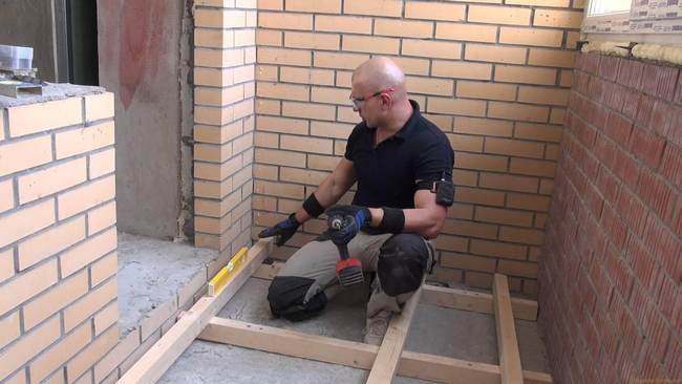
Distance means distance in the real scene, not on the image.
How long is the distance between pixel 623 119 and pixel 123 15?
2.23 metres

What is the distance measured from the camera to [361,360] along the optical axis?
246 cm

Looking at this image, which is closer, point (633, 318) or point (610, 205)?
point (633, 318)

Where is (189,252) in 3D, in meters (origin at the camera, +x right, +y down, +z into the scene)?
(-0.76, 0.30, 2.97)

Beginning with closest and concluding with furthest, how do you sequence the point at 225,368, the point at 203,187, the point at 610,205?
the point at 610,205 < the point at 225,368 < the point at 203,187

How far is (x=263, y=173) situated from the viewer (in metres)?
3.34

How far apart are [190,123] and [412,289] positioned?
1.35m

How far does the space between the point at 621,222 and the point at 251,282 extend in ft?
6.36

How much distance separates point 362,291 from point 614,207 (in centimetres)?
144

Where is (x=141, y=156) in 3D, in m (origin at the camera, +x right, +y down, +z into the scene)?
(-1.00, -0.18, 2.97)

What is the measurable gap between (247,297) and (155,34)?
1.37m

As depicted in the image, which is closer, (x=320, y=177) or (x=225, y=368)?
(x=225, y=368)

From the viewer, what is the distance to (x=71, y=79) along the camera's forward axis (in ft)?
9.74

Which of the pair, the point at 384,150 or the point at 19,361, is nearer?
the point at 19,361

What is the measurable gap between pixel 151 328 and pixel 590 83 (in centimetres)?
210

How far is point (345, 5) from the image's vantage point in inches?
118

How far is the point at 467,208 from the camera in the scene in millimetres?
3154

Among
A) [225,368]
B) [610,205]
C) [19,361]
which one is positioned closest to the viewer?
[19,361]

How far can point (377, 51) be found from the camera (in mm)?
3039

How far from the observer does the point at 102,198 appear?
196 cm

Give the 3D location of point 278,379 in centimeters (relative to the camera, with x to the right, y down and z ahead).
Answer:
(-25, 76, 240)

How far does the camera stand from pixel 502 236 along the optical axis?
3170 millimetres

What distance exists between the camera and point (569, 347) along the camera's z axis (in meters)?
2.31
